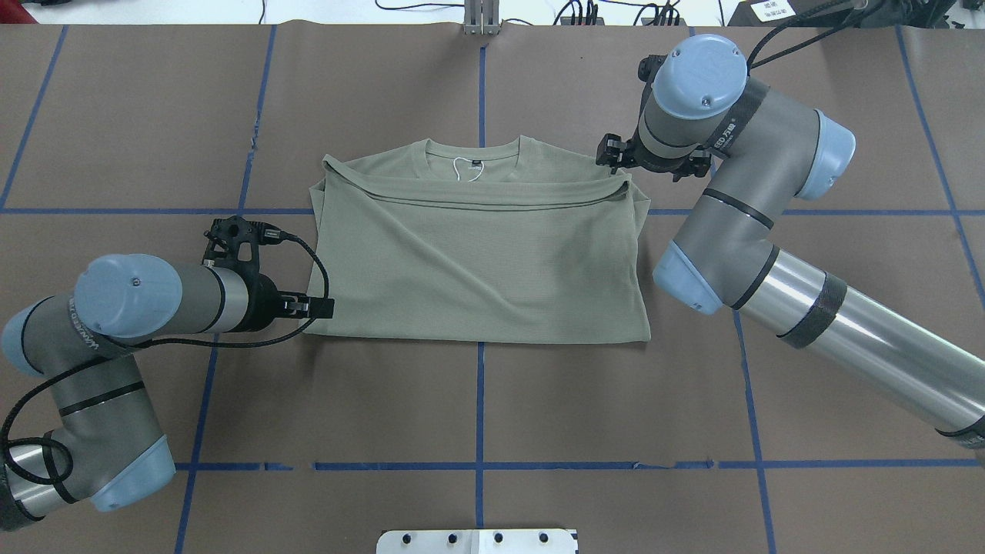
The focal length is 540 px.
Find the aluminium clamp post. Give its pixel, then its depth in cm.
(481, 16), 99.0 cm
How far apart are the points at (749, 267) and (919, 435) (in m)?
0.52
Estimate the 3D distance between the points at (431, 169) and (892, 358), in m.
0.69
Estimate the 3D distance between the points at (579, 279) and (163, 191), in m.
0.71
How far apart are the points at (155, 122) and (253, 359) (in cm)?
48.3
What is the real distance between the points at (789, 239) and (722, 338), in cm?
22.0
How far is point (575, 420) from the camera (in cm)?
78.5
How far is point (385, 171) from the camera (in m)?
0.92
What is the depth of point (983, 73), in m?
1.02
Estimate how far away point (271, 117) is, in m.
0.96
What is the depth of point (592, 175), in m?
0.92
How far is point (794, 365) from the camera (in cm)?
81.7
